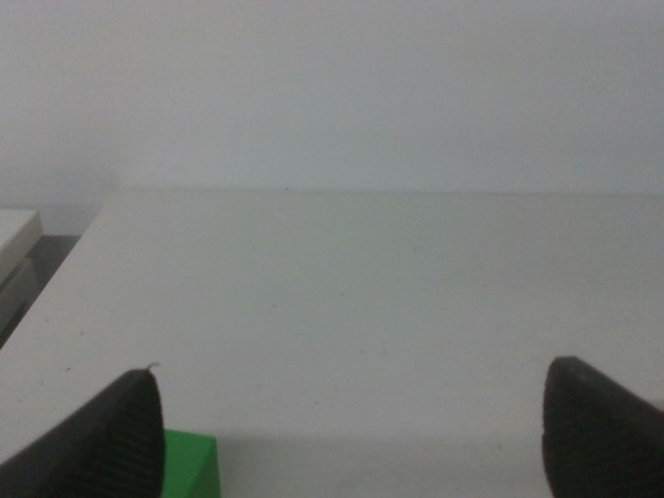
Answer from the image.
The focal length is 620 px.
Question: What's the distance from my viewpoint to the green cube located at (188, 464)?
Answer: Approx. 267 millimeters

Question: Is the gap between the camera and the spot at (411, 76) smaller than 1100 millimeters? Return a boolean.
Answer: True

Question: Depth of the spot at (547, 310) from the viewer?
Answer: Approx. 466 millimeters

